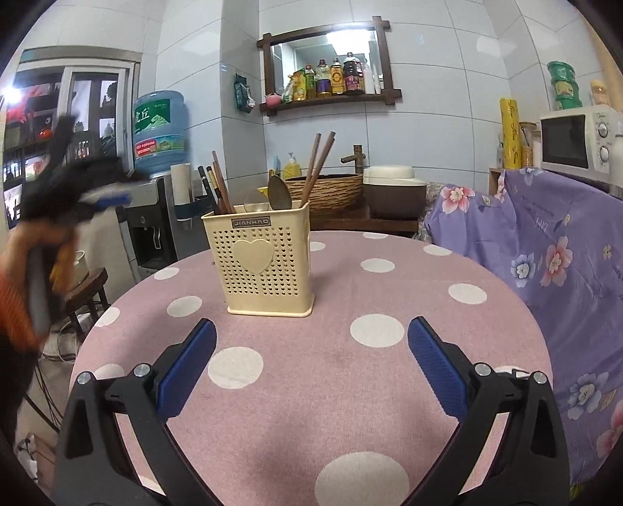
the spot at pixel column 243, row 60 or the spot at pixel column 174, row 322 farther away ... spot at pixel column 243, row 60
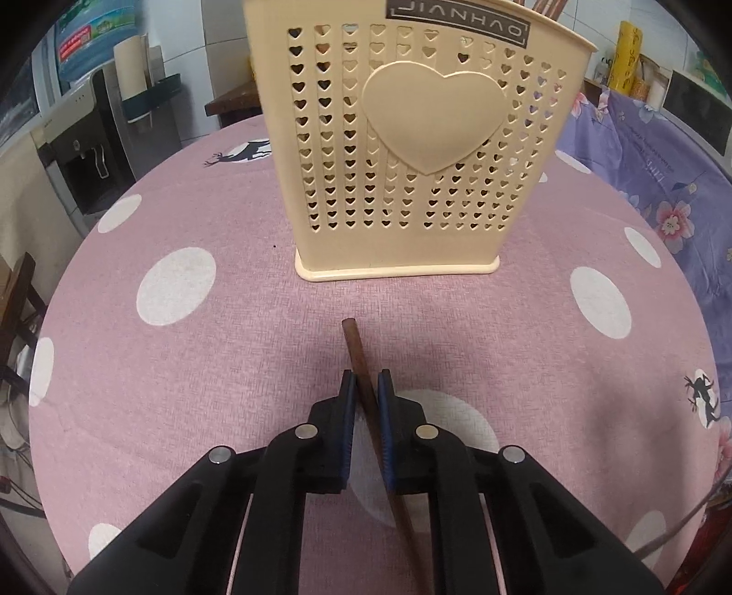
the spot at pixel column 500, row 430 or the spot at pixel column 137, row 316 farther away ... spot at pixel column 137, row 316
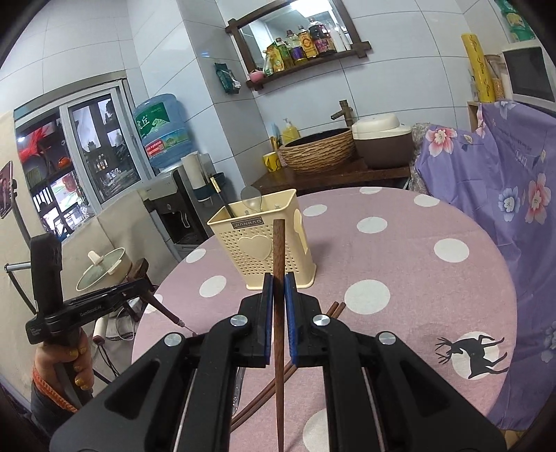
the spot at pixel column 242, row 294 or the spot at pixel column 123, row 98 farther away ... spot at pixel column 123, row 98
